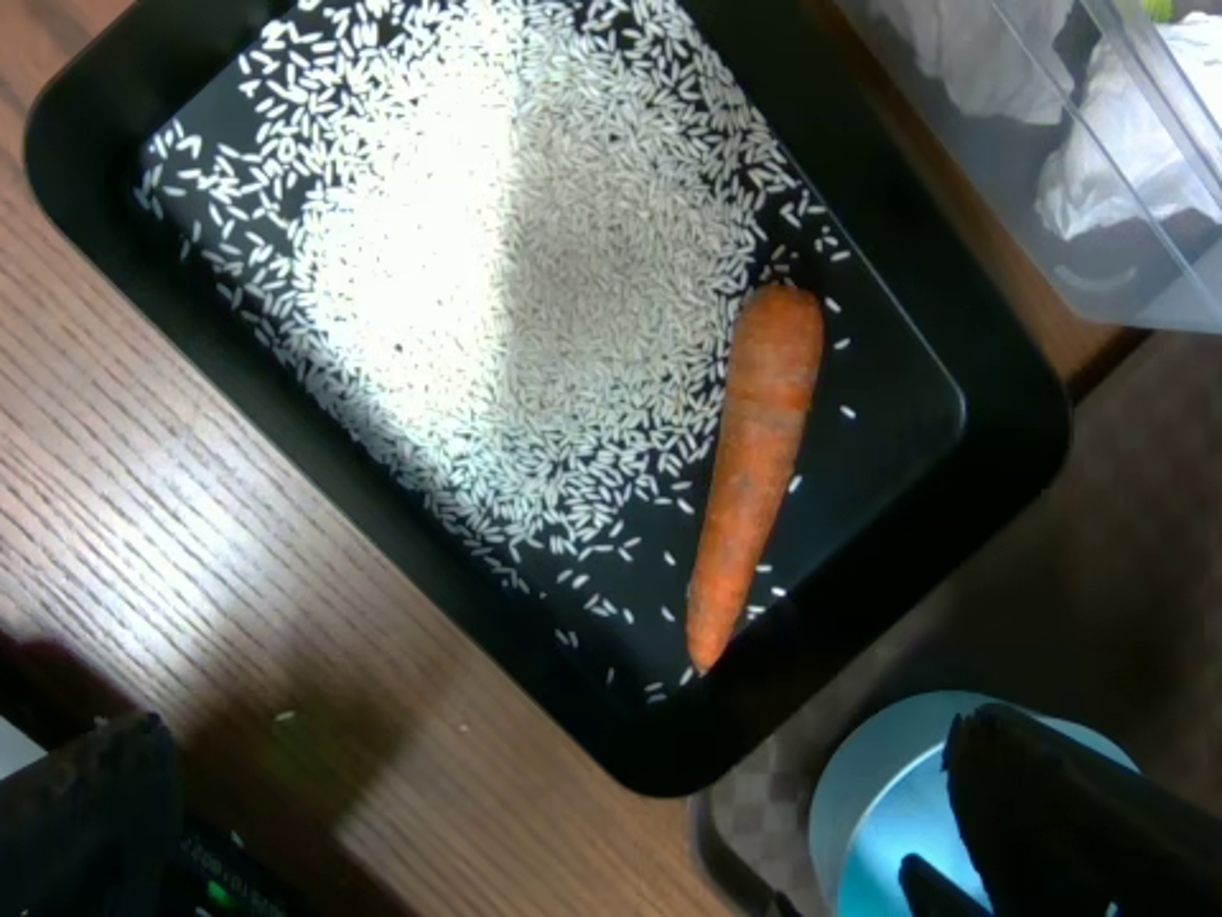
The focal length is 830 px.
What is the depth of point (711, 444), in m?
0.28
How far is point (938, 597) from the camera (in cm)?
30.5
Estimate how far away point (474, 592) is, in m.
0.28
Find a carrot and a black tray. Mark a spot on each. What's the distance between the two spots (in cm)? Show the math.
Carrot: at (775, 357), depth ≈ 25.2 cm
Black tray: at (922, 485), depth ≈ 29.5 cm
Offset across the image ≈ 7.6 cm
Depth offset = 29.5 - 25.2 = 4.3 cm
Straight-line distance = √(offset across the image² + depth offset²) = √(7.6² + 4.3²) = 8.7 cm
